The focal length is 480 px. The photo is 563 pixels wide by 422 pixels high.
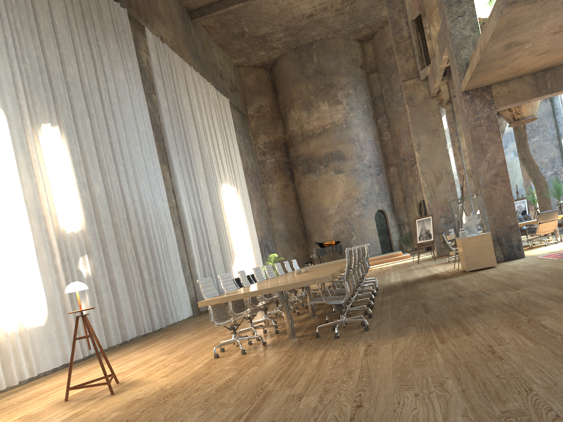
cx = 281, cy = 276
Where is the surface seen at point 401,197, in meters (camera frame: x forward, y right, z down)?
(25.88, 6.43, -4.22)

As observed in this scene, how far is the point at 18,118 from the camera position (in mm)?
8280

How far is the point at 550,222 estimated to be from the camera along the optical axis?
12.4 meters

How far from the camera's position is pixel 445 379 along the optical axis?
330cm

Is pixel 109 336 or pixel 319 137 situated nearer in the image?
pixel 109 336

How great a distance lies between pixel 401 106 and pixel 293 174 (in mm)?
6529

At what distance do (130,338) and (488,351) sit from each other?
815 centimetres

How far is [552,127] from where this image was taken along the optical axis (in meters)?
16.1

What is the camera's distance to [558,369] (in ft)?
9.91

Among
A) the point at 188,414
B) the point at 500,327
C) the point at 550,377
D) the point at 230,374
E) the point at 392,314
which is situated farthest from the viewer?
the point at 392,314

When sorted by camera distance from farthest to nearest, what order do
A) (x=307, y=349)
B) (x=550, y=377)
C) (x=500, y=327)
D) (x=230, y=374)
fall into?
1. (x=307, y=349)
2. (x=230, y=374)
3. (x=500, y=327)
4. (x=550, y=377)

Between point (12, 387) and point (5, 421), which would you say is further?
point (12, 387)

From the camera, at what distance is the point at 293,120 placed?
83.5ft

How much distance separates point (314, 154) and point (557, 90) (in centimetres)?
1543

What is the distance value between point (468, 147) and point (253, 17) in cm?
1373

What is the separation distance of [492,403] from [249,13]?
2140 cm

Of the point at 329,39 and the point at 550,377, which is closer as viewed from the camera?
the point at 550,377

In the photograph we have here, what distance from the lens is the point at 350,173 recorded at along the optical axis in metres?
24.5

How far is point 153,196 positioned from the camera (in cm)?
1257

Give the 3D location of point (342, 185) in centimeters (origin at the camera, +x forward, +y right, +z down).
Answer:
(2458, 312, -462)

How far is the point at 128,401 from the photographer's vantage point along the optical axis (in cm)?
471

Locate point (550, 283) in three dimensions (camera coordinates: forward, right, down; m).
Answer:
(6.42, 3.58, 0.09)

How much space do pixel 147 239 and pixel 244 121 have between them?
14586 mm
